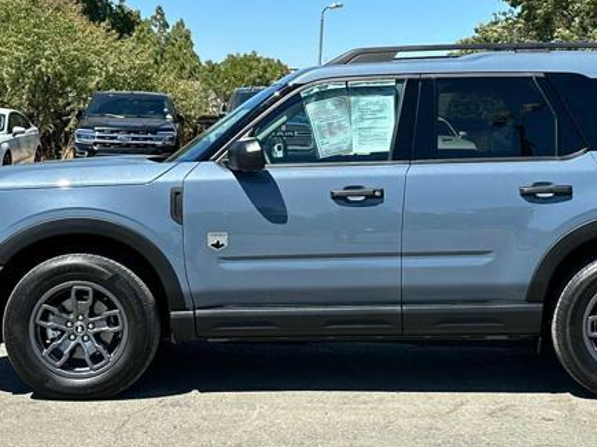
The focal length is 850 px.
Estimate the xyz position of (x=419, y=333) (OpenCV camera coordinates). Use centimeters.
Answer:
(69, 63, 487)

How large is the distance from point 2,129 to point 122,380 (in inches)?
540

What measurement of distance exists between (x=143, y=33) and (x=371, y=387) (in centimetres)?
4819

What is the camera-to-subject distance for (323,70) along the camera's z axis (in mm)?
5046

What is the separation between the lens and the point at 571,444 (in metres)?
4.21

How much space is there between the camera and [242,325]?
487 cm

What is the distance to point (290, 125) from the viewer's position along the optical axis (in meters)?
4.97

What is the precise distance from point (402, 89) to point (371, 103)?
201 millimetres

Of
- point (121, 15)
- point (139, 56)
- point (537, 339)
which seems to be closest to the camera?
point (537, 339)

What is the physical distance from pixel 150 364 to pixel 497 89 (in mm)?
2609

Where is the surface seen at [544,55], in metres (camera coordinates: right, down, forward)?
(1.47, -1.01, 5.02)

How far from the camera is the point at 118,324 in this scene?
4.96m

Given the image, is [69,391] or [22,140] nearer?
[69,391]

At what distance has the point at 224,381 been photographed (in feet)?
17.6

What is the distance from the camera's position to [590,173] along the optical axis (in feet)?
15.6

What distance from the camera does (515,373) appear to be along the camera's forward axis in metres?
5.45

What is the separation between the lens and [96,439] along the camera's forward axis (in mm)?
4421

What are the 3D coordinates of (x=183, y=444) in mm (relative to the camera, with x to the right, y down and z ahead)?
(-568, 1097, 4315)

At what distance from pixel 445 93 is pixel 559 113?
0.67 m

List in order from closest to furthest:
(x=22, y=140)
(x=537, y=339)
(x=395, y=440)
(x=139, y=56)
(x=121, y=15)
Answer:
(x=395, y=440) → (x=537, y=339) → (x=22, y=140) → (x=139, y=56) → (x=121, y=15)

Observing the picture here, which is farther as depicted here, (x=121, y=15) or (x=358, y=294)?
(x=121, y=15)

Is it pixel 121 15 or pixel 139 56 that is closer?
pixel 139 56

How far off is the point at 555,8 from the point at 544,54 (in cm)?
3056
